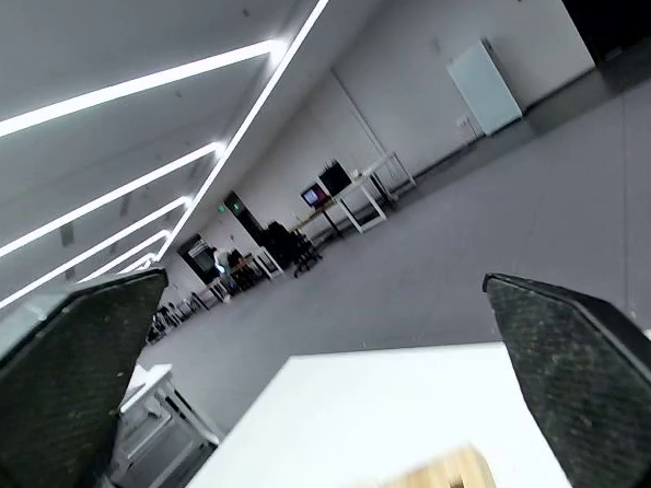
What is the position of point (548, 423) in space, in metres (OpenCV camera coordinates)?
(0.049, 0.039, 0.071)

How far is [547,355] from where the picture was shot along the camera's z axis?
0.229 ft

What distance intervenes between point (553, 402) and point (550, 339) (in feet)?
0.04

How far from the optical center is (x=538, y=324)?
0.07m

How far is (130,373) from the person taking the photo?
79 millimetres

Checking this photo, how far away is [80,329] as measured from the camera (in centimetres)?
6.3

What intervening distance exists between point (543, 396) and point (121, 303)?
9.7cm

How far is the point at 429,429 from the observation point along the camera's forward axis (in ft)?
1.24

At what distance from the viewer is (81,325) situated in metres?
0.06

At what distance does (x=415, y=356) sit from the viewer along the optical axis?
0.51 meters

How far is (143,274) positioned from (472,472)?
346mm

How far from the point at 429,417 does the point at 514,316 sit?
1.231 ft

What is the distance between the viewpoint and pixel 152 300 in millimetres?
88

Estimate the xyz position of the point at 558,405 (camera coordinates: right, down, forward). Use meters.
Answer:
(0.048, 0.033, 0.067)

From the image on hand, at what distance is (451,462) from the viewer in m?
0.32

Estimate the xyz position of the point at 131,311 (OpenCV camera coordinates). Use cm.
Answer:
(-4.6, 1.6, 7.9)

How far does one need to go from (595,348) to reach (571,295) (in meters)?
0.01

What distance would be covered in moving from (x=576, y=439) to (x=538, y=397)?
0.01 m
